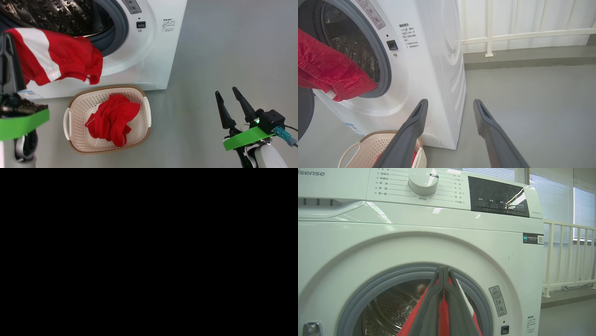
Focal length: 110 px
Quick check: how far is the surface at x=552, y=220 from the surface at x=400, y=180?
1.342 metres
How much farther away does the surface at x=503, y=221 sit than the round dial seen at x=423, y=181?
0.045 metres
What depth does the camera see the surface at x=495, y=225 at?
0.233 metres
Depth estimate for the surface at x=502, y=194, please.
0.248 metres
Where along the depth axis is the surface at x=429, y=245, counting from the camera?
0.207 metres
